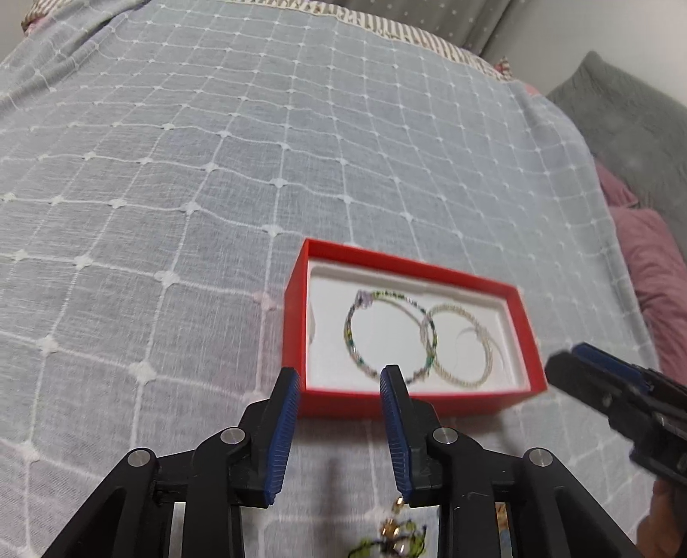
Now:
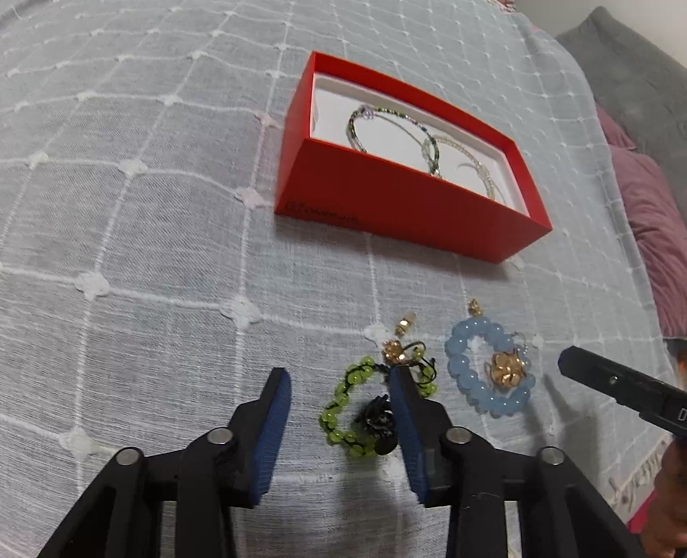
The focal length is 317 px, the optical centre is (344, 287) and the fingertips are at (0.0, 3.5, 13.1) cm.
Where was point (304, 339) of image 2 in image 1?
[312, 530]
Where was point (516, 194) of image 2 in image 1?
[515, 350]
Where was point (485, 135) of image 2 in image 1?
[486, 288]
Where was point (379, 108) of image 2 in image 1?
[377, 292]
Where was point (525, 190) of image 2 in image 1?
[524, 347]
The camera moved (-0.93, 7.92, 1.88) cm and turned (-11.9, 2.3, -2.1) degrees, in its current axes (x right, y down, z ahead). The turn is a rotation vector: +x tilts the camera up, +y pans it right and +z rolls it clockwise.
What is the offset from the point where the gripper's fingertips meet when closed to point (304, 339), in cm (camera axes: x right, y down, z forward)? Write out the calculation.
Same point in image 1: (312, 530)
Lens distortion: too large to triangulate
Depth ≈ 14.3 cm
Right of the camera = (x - centre x) * depth / focal length = (304 - 344) * 14.3 / 317 = -1.8 cm
Down from the camera = (y - centre y) * depth / focal length = (339 - 287) * 14.3 / 317 = 2.3 cm
From the fingertips = (right, down, depth) - fingertips = (-1.8, 2.3, 14.3) - (0.0, 3.5, 13.1) = (-1.8, -1.2, 1.2) cm
Would closing now pinch that exact spot? no
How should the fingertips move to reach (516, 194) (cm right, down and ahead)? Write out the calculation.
Same point in image 1: (515, 350)
Lens distortion: too large to triangulate
Depth ≈ 21.3 cm
Right of the camera ≈ 13.5 cm
Down from the camera ≈ -7.3 cm
From the fingertips = (right, down, depth) - fingertips = (13.5, -7.3, 21.3) - (0.0, 3.5, 13.1) = (13.5, -10.8, 8.2) cm
Would closing now pinch that exact spot? no
